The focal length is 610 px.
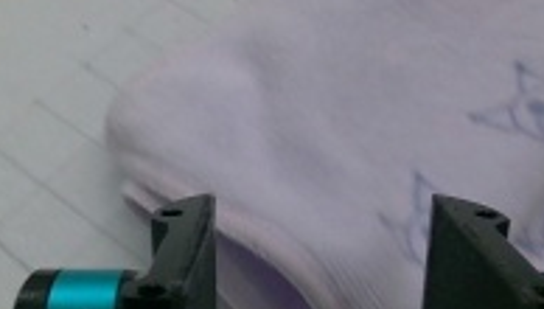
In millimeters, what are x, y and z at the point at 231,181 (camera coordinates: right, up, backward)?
(-10, -7, -146)

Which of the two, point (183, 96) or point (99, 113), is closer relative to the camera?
point (183, 96)

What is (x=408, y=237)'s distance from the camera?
0.149 m

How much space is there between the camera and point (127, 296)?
0.071m

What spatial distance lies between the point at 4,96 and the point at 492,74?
152 millimetres

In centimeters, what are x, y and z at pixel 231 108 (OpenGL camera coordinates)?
(-1.1, 1.2, -16.7)

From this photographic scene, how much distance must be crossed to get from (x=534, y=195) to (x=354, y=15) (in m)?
0.078

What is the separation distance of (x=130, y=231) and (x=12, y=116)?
57 millimetres

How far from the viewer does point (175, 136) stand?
0.160 metres

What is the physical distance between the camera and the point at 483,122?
0.590 ft

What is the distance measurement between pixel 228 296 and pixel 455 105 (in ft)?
0.300

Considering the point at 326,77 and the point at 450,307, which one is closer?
the point at 450,307

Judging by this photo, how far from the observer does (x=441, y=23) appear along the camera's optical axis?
7.97 inches

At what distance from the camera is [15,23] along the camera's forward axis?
21.1cm

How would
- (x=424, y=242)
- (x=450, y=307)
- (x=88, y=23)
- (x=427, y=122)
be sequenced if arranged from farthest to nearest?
(x=88, y=23), (x=427, y=122), (x=424, y=242), (x=450, y=307)

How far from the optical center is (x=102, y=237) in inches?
6.44

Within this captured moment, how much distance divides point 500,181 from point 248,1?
105 mm

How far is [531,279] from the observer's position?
0.076m

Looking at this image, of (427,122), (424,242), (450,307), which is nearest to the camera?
(450,307)

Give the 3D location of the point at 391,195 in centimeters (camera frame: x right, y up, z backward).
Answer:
(3.1, -1.1, -15.8)

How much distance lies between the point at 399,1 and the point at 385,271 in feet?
0.339

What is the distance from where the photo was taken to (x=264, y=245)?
0.128m
